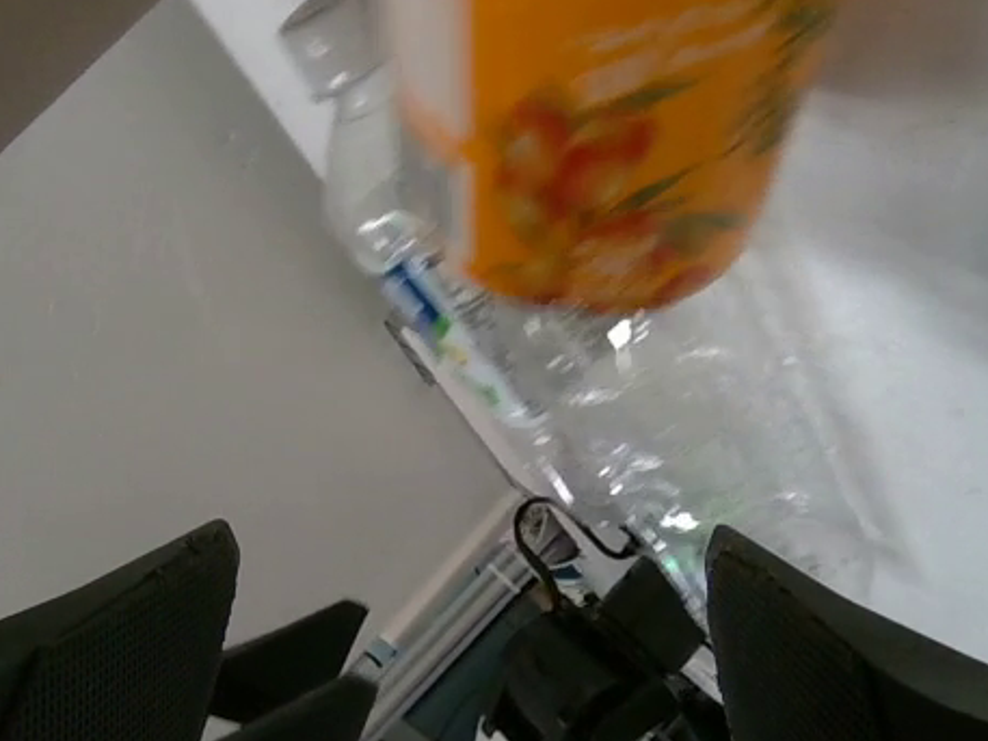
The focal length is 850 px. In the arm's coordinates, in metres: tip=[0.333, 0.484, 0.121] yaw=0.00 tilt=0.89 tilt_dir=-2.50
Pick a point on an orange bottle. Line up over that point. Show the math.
Orange bottle: at (604, 72)
Going straight down, the gripper lands at: (859, 161)
Offset right in the image ≈ -0.023 m
Offset up in the image ≈ 0.063 m
Image right, in the arm's axes = (cos(yaw), sin(yaw)) = (cos(0.00), sin(0.00)) = (1.000, 0.000)
Image up, in the arm's axes = (-sin(yaw), cos(yaw)) = (0.000, 1.000)
Move = offset right · image right + offset up · image up = -0.023 · (1.000, 0.000) + 0.063 · (0.000, 1.000) = (-0.023, 0.063) m
Goal = tip + move = (0.333, 0.484) + (-0.023, 0.063) = (0.310, 0.547) m
Distance to move = √((-0.023)² + 0.063²) = 0.067 m
Lined up already (within 0.02 m)? 0.067 ≥ 0.02, so no
